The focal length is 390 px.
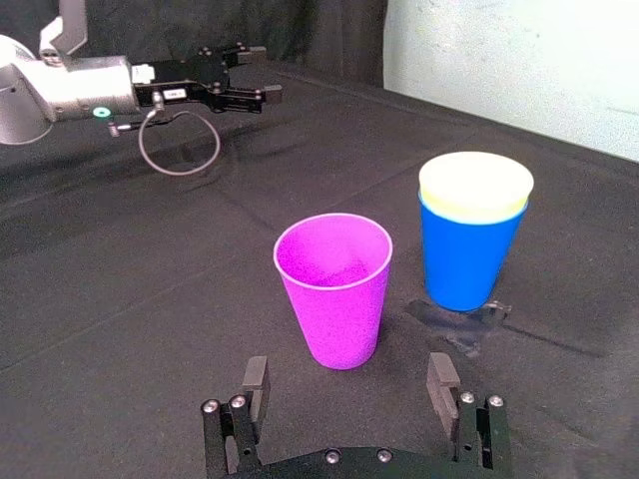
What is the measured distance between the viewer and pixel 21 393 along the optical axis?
0.824 ft

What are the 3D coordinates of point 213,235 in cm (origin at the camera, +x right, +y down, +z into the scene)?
(-10.4, -1.0, 37.1)

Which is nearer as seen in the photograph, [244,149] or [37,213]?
[37,213]

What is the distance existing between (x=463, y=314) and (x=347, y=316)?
10.6 cm

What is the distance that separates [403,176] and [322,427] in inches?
11.25

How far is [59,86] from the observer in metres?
0.367

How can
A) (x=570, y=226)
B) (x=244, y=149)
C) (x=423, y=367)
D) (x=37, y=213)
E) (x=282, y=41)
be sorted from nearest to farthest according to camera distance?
1. (x=423, y=367)
2. (x=570, y=226)
3. (x=37, y=213)
4. (x=244, y=149)
5. (x=282, y=41)

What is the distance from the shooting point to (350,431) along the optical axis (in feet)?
0.704

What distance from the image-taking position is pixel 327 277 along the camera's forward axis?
26.0 cm

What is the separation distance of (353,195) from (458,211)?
198 millimetres

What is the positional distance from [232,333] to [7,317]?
0.187 meters

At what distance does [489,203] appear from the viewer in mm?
207

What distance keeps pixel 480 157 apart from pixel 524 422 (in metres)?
0.156

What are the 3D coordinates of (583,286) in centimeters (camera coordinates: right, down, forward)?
(18.6, 2.9, 27.9)

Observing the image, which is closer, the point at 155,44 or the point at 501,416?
the point at 501,416

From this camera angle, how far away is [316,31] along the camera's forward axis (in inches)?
35.22

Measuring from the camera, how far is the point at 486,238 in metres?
0.221

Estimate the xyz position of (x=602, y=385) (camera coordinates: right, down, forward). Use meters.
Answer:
(0.158, 0.079, 0.221)

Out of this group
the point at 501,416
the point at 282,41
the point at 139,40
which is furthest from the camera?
the point at 282,41

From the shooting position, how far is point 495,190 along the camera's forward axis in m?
0.217

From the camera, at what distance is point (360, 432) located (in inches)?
8.40

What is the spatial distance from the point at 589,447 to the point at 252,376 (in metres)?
0.174

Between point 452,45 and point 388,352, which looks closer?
point 388,352
